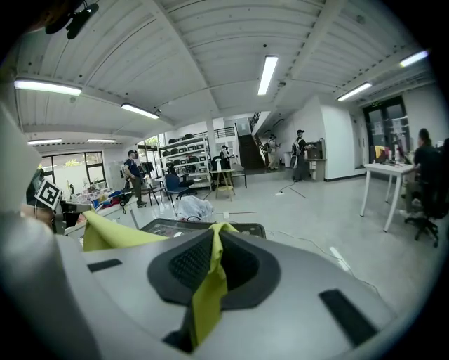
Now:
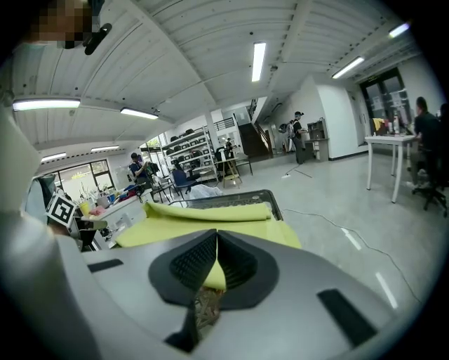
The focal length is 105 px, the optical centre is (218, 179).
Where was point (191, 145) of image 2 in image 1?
[189, 150]
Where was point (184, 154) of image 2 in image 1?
[180, 158]
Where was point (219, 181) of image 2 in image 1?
[212, 189]
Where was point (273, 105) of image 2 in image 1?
[275, 120]
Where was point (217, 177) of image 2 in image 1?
[211, 185]
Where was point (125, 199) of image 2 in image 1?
[108, 206]
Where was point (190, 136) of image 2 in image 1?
[189, 140]
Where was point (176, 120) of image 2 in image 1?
[177, 123]
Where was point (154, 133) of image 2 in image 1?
[154, 132]
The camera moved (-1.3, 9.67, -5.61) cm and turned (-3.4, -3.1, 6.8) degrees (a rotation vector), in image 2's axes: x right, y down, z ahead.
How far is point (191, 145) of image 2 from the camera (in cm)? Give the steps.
Match in image 1: (189, 150)
Lens distortion: small
Without the rotation = (189, 150) rotated by (3.4, 3.1, -6.8) degrees = (191, 147)
Disparity in y = 147 - 145 = 2 px, too small to triangulate
Depth by eye ≈ 361.6 cm
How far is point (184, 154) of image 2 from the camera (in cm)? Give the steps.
Match in image 1: (180, 158)
Lens distortion: small
Without the rotation = (180, 158) rotated by (3.4, 3.1, -6.8) degrees = (183, 156)
Disparity in y = 156 - 154 = 2 px, too small to triangulate
Depth by eye ≈ 400.9 cm
